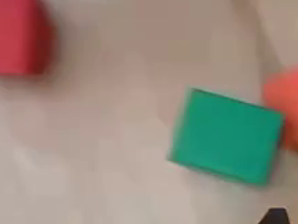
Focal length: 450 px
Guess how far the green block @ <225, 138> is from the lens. I'd estimate 16.7 centimetres.
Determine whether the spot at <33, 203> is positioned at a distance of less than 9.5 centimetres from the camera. no
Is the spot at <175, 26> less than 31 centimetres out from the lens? yes
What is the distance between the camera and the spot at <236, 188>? The camera is 18.1 centimetres from the spot at <236, 188>.
